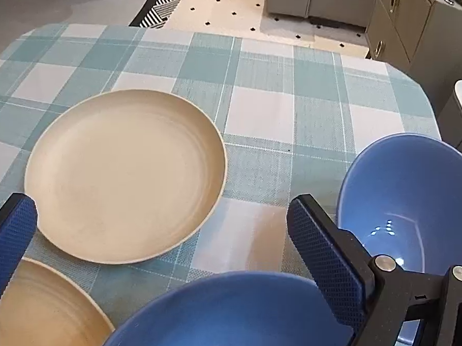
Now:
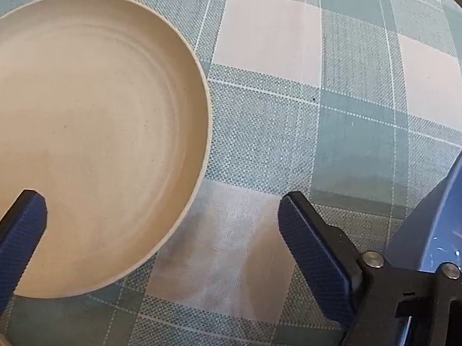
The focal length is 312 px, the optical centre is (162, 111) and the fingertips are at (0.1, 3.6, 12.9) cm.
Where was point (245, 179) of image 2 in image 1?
[247, 196]
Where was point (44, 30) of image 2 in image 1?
[114, 112]
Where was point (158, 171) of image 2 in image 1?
[194, 193]
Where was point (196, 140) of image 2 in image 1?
[217, 176]
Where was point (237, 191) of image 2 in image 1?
[243, 203]
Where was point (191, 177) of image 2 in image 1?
[214, 196]
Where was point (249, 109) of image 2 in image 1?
[248, 158]
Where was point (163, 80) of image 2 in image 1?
[195, 143]
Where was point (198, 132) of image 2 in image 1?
[219, 171]
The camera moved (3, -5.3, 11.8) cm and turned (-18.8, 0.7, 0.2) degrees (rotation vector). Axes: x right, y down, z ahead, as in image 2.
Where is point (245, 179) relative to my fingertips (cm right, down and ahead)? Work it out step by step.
Same point in image 1: (247, 196)
Lens distortion: small
Corrected for the turn = (247, 196) rotated by (18.8, -0.7, -0.2) degrees = (240, 91)
Parallax in y = 91 - 179 = -88 px
Pixels from centre = 91 - 111 = -20 px
Depth = (focal length * move down - pixels from centre * move ahead) / parallax = (312 * (-5.3) - (-20) * 11.8) / (-88) = (-1653.6 - (-236)) / (-88) = -1417.6 / (-88) = 16.1 cm
Right of the camera ≈ 4.5 cm
Down from the camera ≈ 3.6 cm
From the fingertips = (right, down, depth) - fingertips = (4.5, 3.6, 16.1) - (0.1, 3.6, 12.9) = (4.4, 0.0, 3.2) cm
Between the fingers? no
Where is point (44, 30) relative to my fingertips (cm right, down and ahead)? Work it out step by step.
Same point in image 1: (114, 112)
Lens distortion: too large to triangulate
Depth ≈ 21.7 cm
Right of the camera ≈ -8.8 cm
Down from the camera ≈ -6.1 cm
From the fingertips = (right, down, depth) - fingertips = (-8.8, -6.1, 21.7) - (0.1, 3.6, 12.9) = (-8.9, -9.7, 8.8) cm
Between the fingers? no
